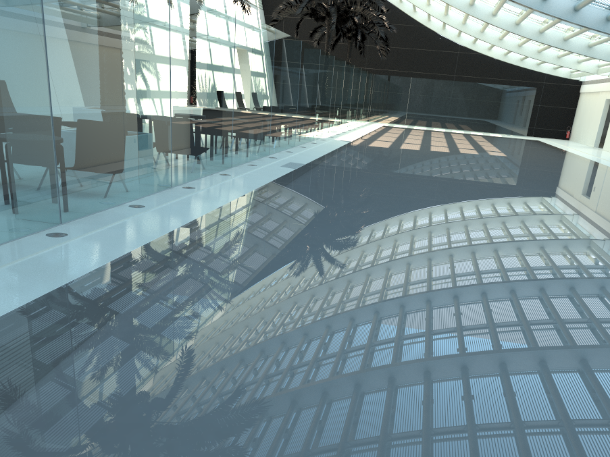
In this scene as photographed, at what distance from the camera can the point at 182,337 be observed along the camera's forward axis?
3.73 metres

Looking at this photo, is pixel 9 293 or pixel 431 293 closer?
pixel 9 293

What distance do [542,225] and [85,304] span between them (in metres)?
6.78

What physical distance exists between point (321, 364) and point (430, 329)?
43.2 inches

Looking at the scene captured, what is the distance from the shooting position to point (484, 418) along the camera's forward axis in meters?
2.98

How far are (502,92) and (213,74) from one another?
28.8 metres

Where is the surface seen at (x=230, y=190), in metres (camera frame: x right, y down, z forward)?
(-1.14, -0.56, 9.34)

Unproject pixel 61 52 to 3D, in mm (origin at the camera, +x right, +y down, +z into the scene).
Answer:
(-2341, -1653, 6116)

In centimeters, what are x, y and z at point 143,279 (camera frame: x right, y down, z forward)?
(-132, 42, 482)

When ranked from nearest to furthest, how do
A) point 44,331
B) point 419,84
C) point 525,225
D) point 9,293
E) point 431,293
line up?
point 44,331
point 9,293
point 431,293
point 525,225
point 419,84

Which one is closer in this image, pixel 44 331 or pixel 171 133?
pixel 44 331

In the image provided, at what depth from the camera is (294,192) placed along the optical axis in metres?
9.74

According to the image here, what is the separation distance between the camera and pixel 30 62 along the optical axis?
566 cm

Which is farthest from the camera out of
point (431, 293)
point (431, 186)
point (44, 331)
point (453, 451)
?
point (431, 186)

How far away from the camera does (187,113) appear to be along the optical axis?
933 centimetres

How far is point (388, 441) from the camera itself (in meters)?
2.70

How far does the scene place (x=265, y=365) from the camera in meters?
3.42

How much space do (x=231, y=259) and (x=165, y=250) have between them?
2.16ft

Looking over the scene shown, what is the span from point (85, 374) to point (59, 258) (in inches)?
89.3

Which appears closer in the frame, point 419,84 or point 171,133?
point 171,133

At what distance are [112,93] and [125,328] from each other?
160 inches

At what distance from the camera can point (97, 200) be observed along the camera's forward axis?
22.7 ft

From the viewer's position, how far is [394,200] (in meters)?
9.83
